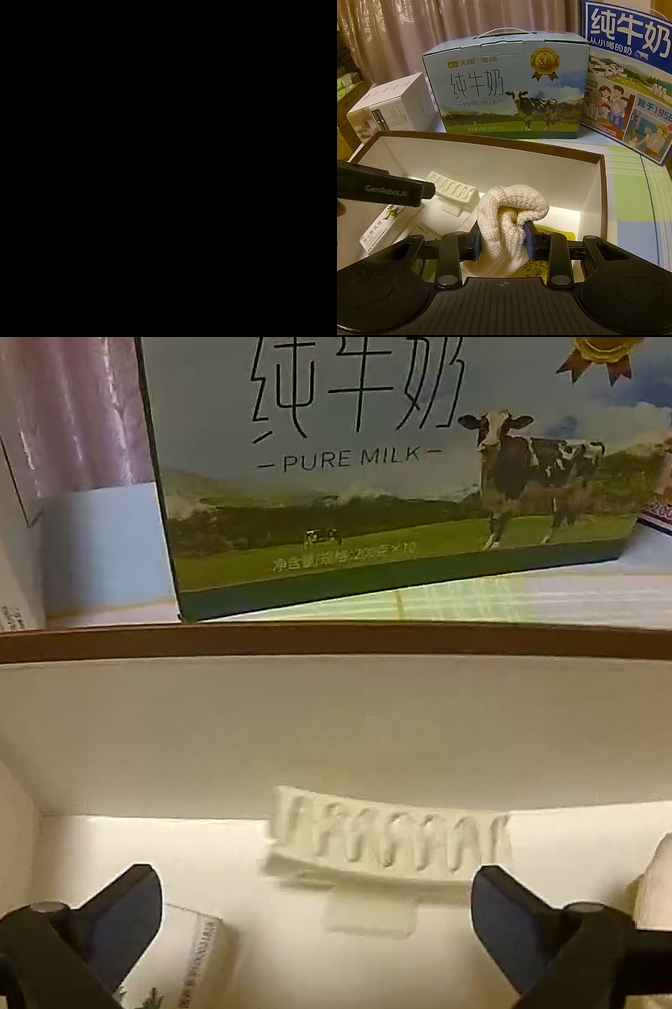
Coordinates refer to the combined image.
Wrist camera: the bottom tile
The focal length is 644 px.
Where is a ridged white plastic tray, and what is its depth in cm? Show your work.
Location: (388, 846)
Endpoints: (269, 828), (511, 856)
Size in pixels = sqrt((511 - 269)^2 + (856 - 828)^2) = 244 px
Actual size ≈ 8.5 cm
Depth = focal length * actual size / size in pixels = 644 * 8.5 / 244 = 22.4 cm
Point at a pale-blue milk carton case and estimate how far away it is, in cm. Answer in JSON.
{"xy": [413, 433], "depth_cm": 26.2}
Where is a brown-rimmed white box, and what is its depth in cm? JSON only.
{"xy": [388, 644], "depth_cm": 18.0}
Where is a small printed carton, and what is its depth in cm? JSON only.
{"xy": [194, 967], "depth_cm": 20.8}
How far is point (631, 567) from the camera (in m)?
0.372
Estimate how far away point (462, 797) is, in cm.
25.5
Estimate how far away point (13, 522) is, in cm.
27.9
